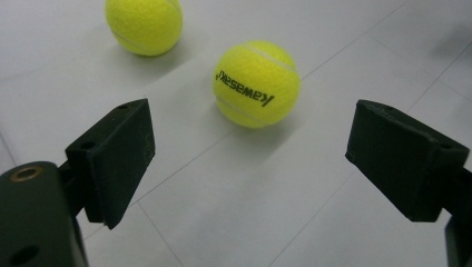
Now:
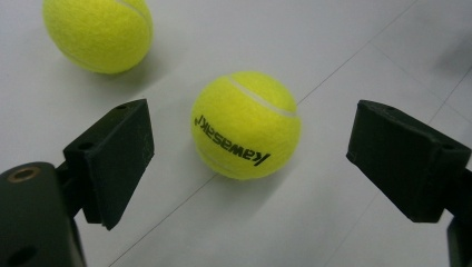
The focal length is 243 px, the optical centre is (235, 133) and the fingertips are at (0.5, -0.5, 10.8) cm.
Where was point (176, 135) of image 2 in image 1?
[200, 101]
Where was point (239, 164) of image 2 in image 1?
[250, 105]
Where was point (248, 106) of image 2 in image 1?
[256, 58]
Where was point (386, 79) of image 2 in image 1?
[382, 61]
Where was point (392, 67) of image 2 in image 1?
[387, 52]
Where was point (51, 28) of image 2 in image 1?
[111, 16]
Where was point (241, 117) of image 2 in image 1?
[251, 66]
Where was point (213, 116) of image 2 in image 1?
[229, 68]
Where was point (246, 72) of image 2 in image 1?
[255, 40]
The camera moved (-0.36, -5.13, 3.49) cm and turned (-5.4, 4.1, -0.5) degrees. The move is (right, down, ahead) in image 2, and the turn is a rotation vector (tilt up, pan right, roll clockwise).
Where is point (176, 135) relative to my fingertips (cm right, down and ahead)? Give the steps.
Same point in image 1: (200, 101)
Lens distortion: small
Without the rotation = (200, 101) rotated by (5.4, -4.1, 0.5) degrees = (182, 76)
Disparity in y = 76 - 135 = -59 px
Pixels from centre = 76 - 133 = -57 px
Depth = (focal length · move down - pixels from centre · move ahead) / disparity = (243 · (-5.13) - (-57) · 3.49) / (-59) = (-1246.59 - (-198.93)) / (-59) = -1047.66 / (-59) = 17.8 cm
Right of the camera = (x - centre x) · depth / focal length = (176 - 235) · 17.8 / 243 = -4.3 cm
Down from the camera = (y - centre y) · depth / focal length = (135 - 133) · 17.8 / 243 = 0.1 cm
From the fingertips = (right, down, depth) - fingertips = (-4.3, 0.1, 17.8) - (0.5, -0.5, 10.8) = (-4.8, 0.6, 7.0) cm
If I closed now, would that point be between the fingertips? no
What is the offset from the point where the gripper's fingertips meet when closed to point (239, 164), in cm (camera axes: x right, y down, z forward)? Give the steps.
Same point in image 1: (250, 105)
Lens distortion: small
Without the rotation = (250, 105) rotated by (5.4, -4.1, 0.5) degrees = (233, 82)
Disparity in y = 82 - 164 = -82 px
Pixels from centre = 82 - 133 = -51 px
Depth = (focal length · move down - pixels from centre · move ahead) / disparity = (243 · (-5.13) - (-51) · 3.49) / (-82) = (-1246.59 - (-177.99)) / (-82) = -1068.6 / (-82) = 13.0 cm
Right of the camera = (x - centre x) · depth / focal length = (239 - 235) · 13.0 / 243 = 0.2 cm
Down from the camera = (y - centre y) · depth / focal length = (164 - 133) · 13.0 / 243 = 1.7 cm
From the fingertips = (right, down, depth) - fingertips = (0.2, 1.7, 13.0) - (0.5, -0.5, 10.8) = (-0.3, 2.2, 2.2) cm
If I closed now, would that point be between the fingertips? no
